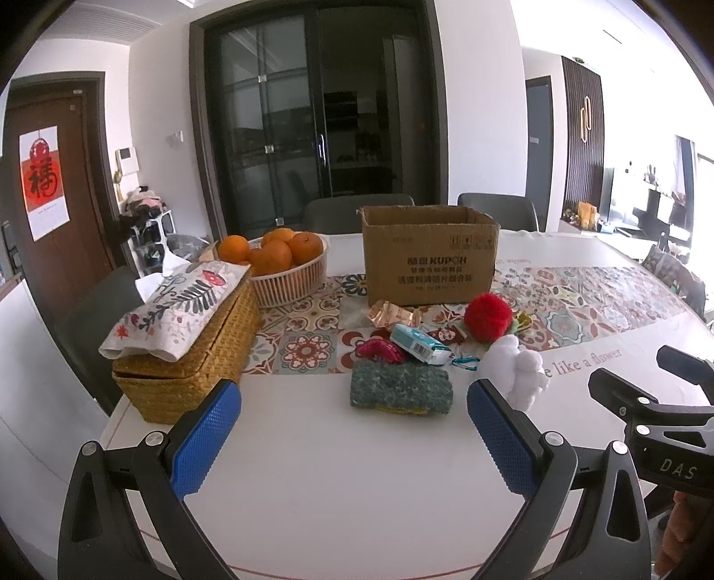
What's the as-the-crow-flies distance from the surface at (401,474) to the surface at (291,164)? About 1.73 m
Tell me which of the surface at (558,137) and the surface at (401,474) sits nearer to the lens. The surface at (401,474)
In terms of depth, which comes first from the camera: the surface at (479,243) or the surface at (291,164)? The surface at (479,243)
Tell me if the surface at (439,195) is farther away than the surface at (256,332). Answer yes or no. Yes
